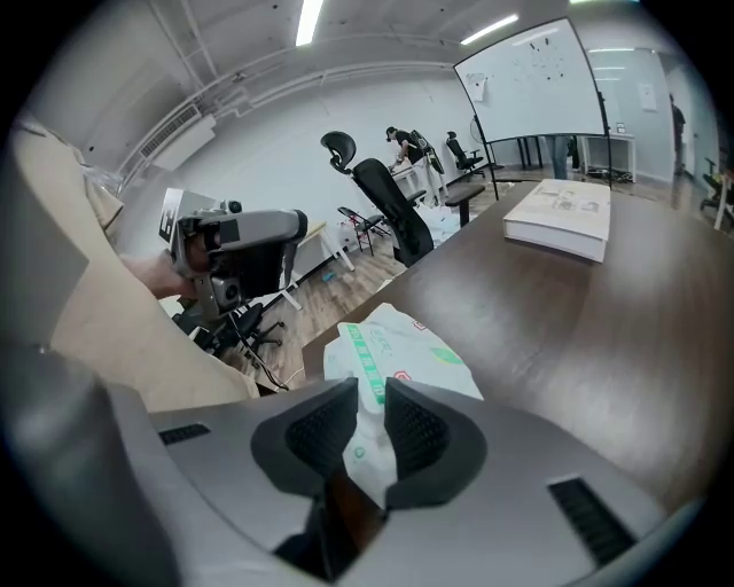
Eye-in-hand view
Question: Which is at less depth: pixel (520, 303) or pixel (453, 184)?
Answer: pixel (520, 303)

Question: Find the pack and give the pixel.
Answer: (401, 350)

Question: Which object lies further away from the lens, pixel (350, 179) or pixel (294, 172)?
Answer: pixel (350, 179)

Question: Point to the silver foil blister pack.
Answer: Not in frame.

